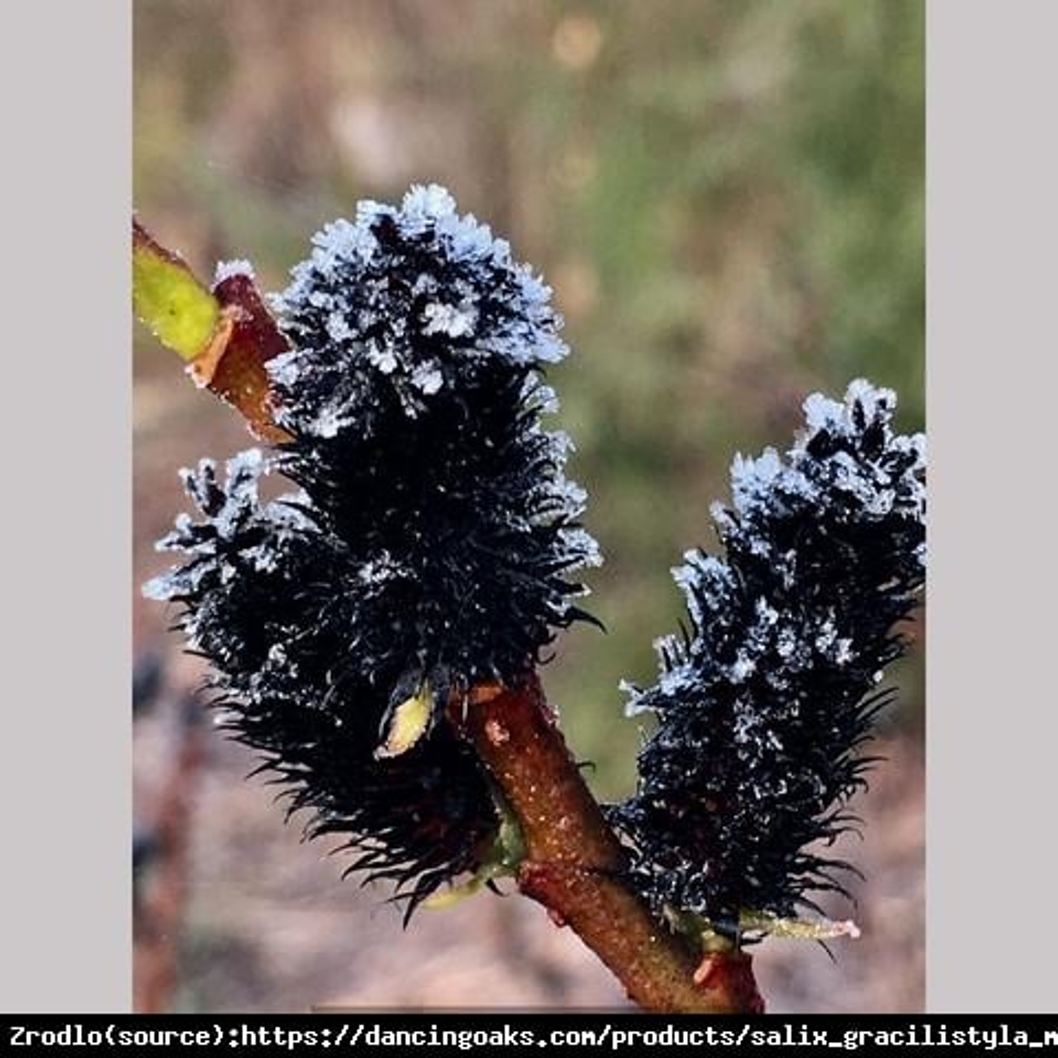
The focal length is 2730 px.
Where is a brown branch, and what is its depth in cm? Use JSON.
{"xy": [499, 728], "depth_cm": 13.2}
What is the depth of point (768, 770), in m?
0.136
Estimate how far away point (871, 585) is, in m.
0.136
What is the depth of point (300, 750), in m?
0.135
